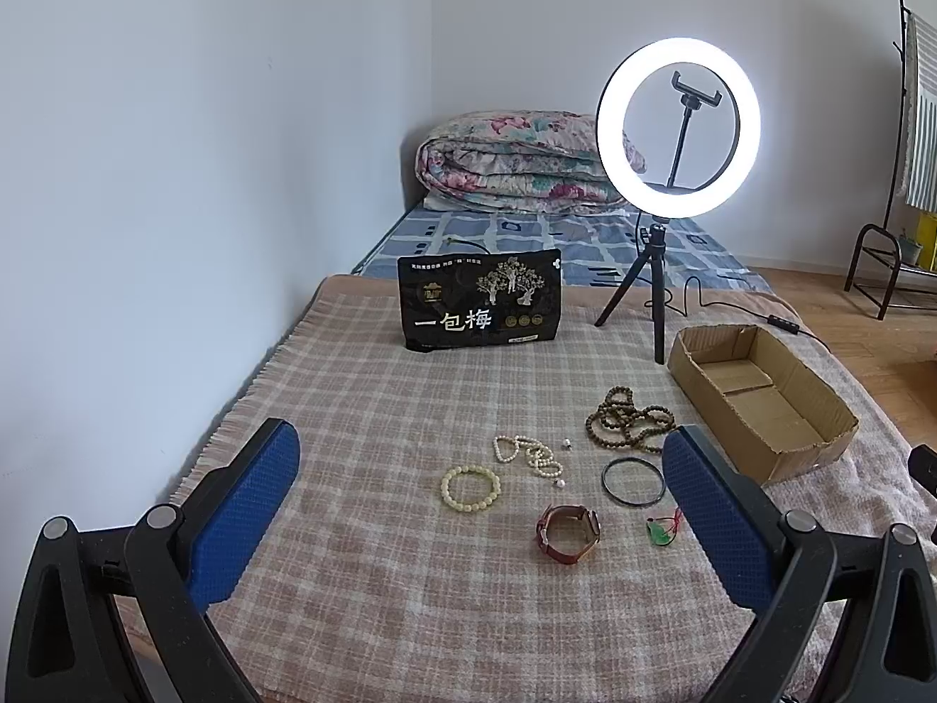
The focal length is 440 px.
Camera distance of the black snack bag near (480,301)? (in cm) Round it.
63
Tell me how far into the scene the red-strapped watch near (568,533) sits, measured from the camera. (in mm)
364
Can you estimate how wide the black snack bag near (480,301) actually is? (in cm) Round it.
14
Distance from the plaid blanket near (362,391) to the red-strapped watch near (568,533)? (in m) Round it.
0.31
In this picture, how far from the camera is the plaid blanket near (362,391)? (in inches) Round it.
22
